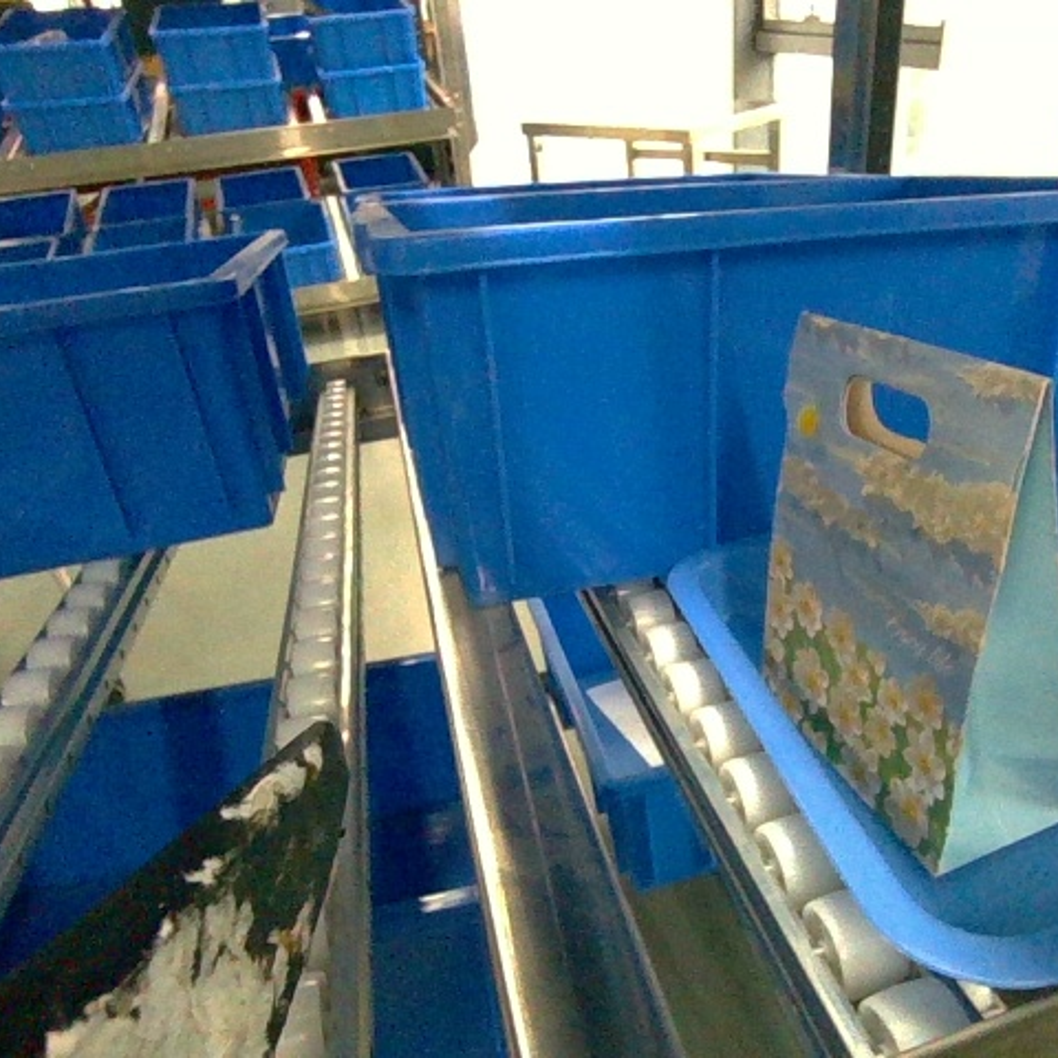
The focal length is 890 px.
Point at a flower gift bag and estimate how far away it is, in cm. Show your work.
Location: (915, 583)
Edge pixels: (912, 342), (922, 860)
Span in pixels = √((922 - 912)² + (860 - 342)²) = 518 px
True span ≈ 15.7 cm
Distance = focal length · true span / span in pixels = 890 · 15.7 / 518 = 27.0 cm
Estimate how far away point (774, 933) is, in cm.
27.7
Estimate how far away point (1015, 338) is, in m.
0.447
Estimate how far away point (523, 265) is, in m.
0.355
